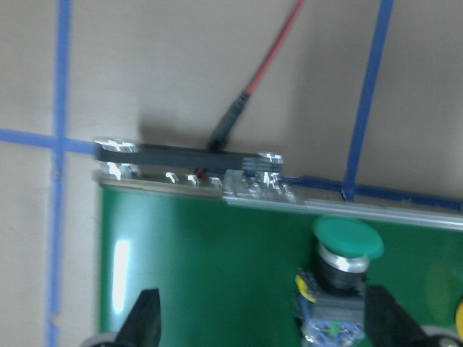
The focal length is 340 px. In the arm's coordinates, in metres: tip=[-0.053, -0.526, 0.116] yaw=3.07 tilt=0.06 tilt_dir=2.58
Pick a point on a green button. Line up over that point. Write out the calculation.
Green button: pixel (351, 238)
Spot straight below the gripper: (248, 251)
Error right in the image: about 0.066 m
Error up in the image: about 0.008 m
Image right, in the arm's axes = (cos(yaw), sin(yaw)) = (cos(3.07), sin(3.07)) = (-0.997, 0.072)
Image up, in the arm's axes = (-sin(yaw), cos(yaw)) = (-0.072, -0.997)
Move = error right * image right + error up * image up = 0.066 * (-0.997, 0.072) + 0.008 * (-0.072, -0.997) = (-0.066, -0.003) m
Target = tip + move = (-0.053, -0.526) + (-0.066, -0.003) = (-0.119, -0.529) m
Length of the move = sqrt((-0.066)^2 + (-0.003)^2) = 0.066 m
Lined up to begin with (within 0.02 m)? 0.066 >= 0.02, so no
